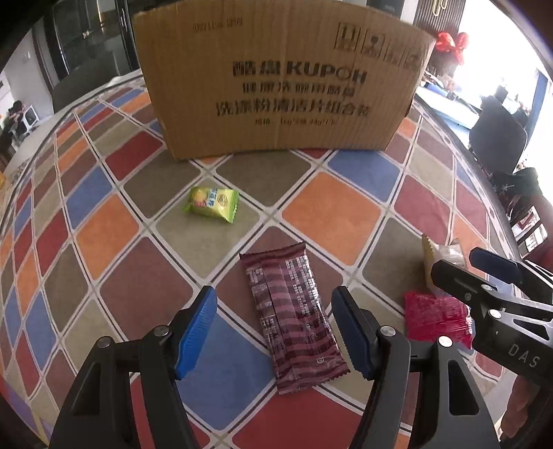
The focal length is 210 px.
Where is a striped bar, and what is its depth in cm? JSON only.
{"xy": [294, 321], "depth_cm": 12.1}
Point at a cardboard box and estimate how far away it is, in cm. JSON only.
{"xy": [277, 79], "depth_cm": 12.5}
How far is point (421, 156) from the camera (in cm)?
21.6
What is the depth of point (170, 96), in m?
0.120
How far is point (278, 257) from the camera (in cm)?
14.1
